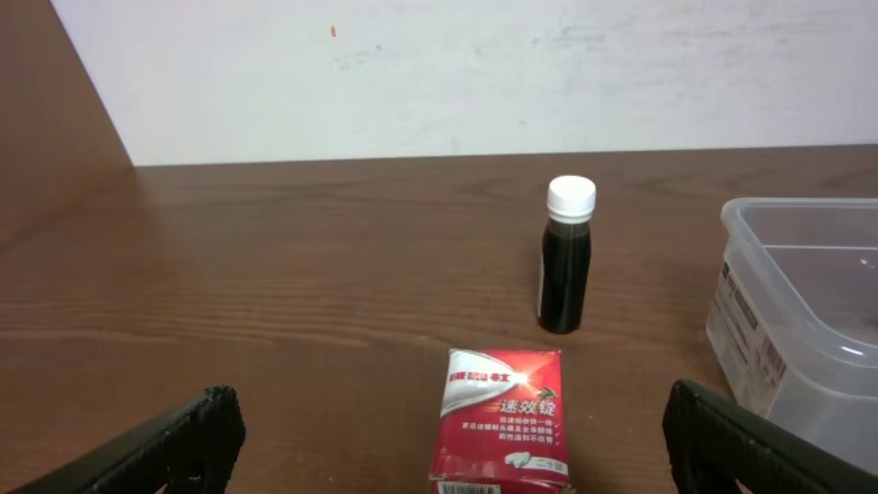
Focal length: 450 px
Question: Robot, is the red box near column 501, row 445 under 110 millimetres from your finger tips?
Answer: No

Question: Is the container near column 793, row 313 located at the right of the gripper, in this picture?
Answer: Yes

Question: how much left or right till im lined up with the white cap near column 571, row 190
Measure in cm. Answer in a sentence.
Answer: The off-center distance of the white cap near column 571, row 190 from the gripper centerline is 8.1 centimetres to the right.

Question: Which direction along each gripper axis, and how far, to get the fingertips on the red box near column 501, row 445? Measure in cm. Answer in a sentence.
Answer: In the end effector's own frame, reaching the red box near column 501, row 445 takes a move of 3.0 centimetres to the right, 11.4 centimetres down and 8.5 centimetres forward.

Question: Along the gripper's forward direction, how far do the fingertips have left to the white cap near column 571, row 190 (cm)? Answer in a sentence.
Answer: Only counting the approach direction, the white cap near column 571, row 190 is forward of the fingertip plane by 19.7 centimetres.

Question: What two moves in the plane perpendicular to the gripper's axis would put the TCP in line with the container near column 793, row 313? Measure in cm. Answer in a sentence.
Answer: In gripper coordinates, pointing the fingers straight at the container near column 793, row 313 calls for a shift of 15.8 centimetres to the right and 4.1 centimetres down.

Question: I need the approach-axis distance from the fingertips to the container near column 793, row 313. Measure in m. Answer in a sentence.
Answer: Ignoring sideways offset, the container near column 793, row 313 is ahead of the fingertips along the approach axis by 0.094 metres.

